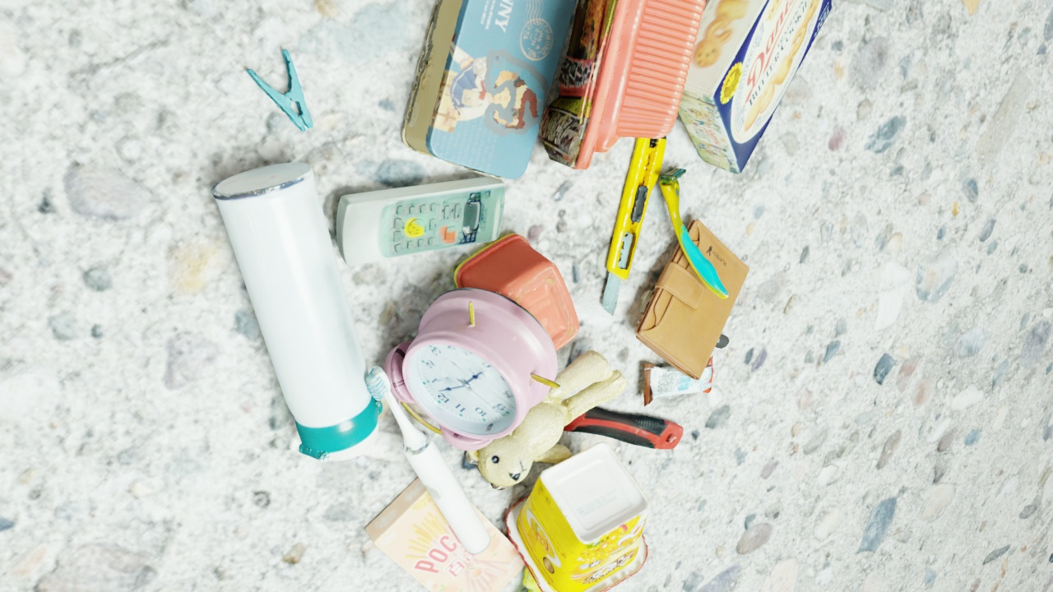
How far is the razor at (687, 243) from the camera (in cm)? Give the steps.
Edges: (675, 168), (721, 298)
Physical size across the line of sight ≈ 12.9 cm
Size in the image = √((721 − 675)² + (298 − 168)²) = 138 px
Focal length ≈ 750 px
Depth = focal length × physical size ÷ size in the image = 750 × 12.9 ÷ 138 = 70.1 cm
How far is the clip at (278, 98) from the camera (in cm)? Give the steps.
Edges: (245, 70), (312, 127)
Physical size across the line of sight ≈ 6.0 cm
Size in the image = √((312 − 245)² + (127 − 70)²) = 88 px
Depth = focal length × physical size ÷ size in the image = 750 × 6.0 ÷ 88 = 51.1 cm
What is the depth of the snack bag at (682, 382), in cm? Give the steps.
Edges: (643, 384), (713, 379)
Physical size across the line of sight ≈ 7.4 cm
Size in the image = √((713 − 643)² + (384 − 379)²) = 70 px
Depth = focal length × physical size ÷ size in the image = 750 × 7.4 ÷ 70 = 79.3 cm
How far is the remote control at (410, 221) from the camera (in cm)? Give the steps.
Edges: (335, 232), (502, 210)
Physical size across the line of sight ≈ 13.2 cm
Size in the image = √((502 − 335)² + (232 − 210)²) = 168 px
Depth = focal length × physical size ÷ size in the image = 750 × 13.2 ÷ 168 = 58.9 cm
